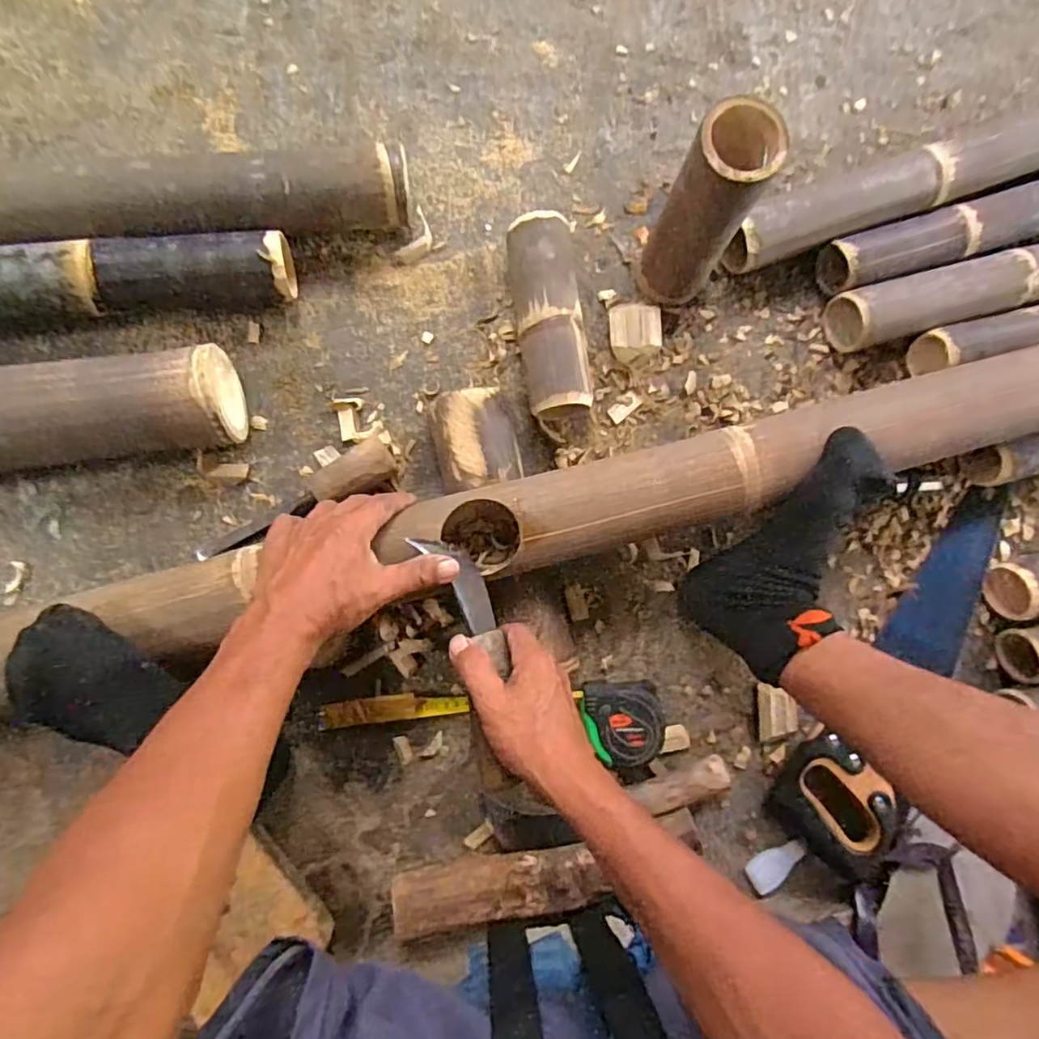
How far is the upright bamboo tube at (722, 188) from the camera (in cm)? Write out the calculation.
Opposite edges: (767, 102), (648, 300)
Physical span ≈ 21.9 cm
Span in the image = sqrt((767 - 648)^2 + (300 - 102)^2) = 231 px
Focal length ≈ 610 px
Depth = focal length * physical span / span in the image = 610 * 21.9 / 231 = 57.8 cm
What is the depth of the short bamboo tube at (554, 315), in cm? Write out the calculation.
Opposite edges: (534, 211), (560, 415)
Physical span ≈ 21.0 cm
Span in the image = sqrt((560 - 534)^2 + (415 - 211)^2) = 206 px
Depth = focal length * physical span / span in the image = 610 * 21.0 / 206 = 62.2 cm
